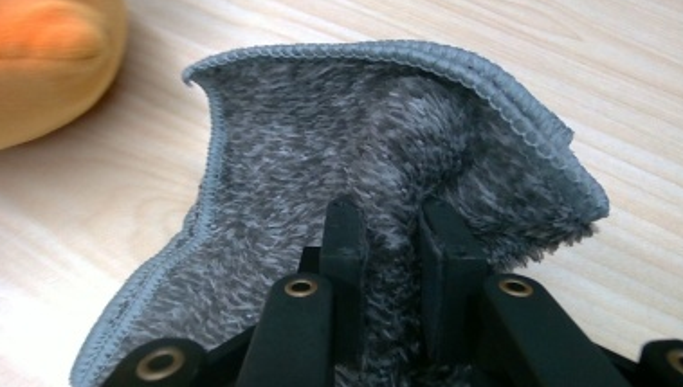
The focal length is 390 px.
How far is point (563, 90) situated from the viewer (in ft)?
0.601

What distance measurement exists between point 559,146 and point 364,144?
1.70 inches

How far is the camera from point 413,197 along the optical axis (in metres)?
0.090

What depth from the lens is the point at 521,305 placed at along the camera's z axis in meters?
0.063

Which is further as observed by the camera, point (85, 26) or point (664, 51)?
point (664, 51)

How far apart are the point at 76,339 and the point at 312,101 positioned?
0.126 metres

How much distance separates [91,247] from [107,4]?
3.81 inches

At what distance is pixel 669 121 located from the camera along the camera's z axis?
17.7cm

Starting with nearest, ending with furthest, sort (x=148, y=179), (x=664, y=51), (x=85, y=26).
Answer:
(x=85, y=26)
(x=148, y=179)
(x=664, y=51)

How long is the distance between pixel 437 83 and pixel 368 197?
0.101ft

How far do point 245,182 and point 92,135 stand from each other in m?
0.096

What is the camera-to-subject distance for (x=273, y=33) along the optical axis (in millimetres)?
196

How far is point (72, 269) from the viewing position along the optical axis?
155mm

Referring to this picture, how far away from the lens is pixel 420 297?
86mm

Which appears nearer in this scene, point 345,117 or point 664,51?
point 345,117

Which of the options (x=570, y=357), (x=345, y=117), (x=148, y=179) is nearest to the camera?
(x=570, y=357)

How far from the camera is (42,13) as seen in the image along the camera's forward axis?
133 mm

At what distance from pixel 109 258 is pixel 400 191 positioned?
0.420 feet

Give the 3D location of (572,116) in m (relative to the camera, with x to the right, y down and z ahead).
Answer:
(0.107, -0.036, 0.178)

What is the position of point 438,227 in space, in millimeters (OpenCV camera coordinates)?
(20, 7, 82)

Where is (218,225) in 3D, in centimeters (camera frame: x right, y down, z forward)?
(-4.1, 1.1, 13.2)

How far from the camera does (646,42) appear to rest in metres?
0.193

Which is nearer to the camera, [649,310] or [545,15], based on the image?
[649,310]
